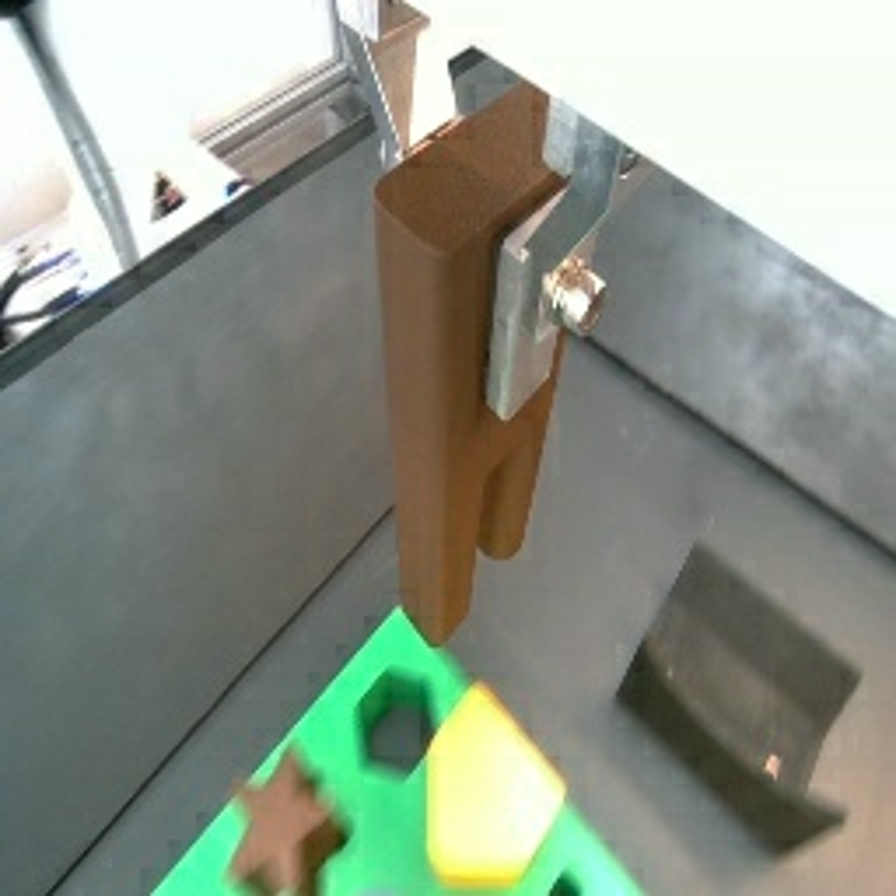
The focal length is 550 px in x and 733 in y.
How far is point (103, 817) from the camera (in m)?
0.355
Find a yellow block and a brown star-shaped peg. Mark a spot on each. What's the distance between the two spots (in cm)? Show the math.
Yellow block: at (491, 799), depth ≈ 27.1 cm
Brown star-shaped peg: at (288, 838), depth ≈ 26.5 cm
Difference across the image ≈ 10.0 cm
Depth difference = 27.1 - 26.5 = 0.6 cm
Total distance = √(difference across the image² + depth difference²) = √(10.0² + 0.6²) = 10.0 cm
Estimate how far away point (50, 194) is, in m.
0.716
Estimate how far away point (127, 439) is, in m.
0.364
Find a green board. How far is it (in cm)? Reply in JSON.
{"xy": [379, 810], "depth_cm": 31.7}
